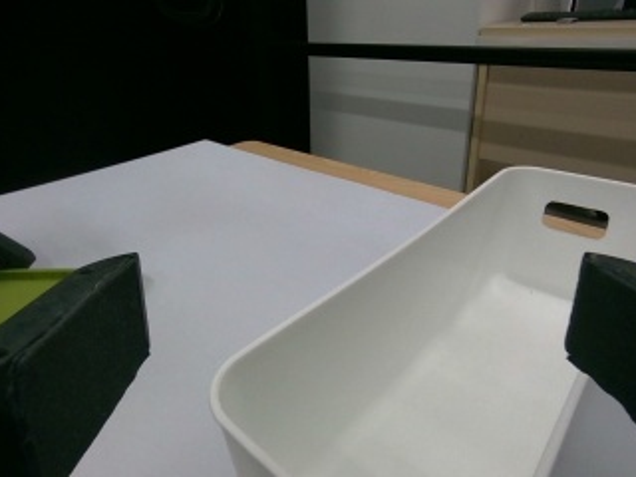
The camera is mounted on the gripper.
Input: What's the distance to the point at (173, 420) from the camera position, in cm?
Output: 24.3 centimeters
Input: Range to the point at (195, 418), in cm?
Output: 24.4 centimeters
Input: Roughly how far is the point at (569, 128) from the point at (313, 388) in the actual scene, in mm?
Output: 1392 millimeters
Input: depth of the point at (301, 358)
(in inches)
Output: 7.1 inches
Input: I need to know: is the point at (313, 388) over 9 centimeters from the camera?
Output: yes
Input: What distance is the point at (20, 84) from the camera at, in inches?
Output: 38.0 inches
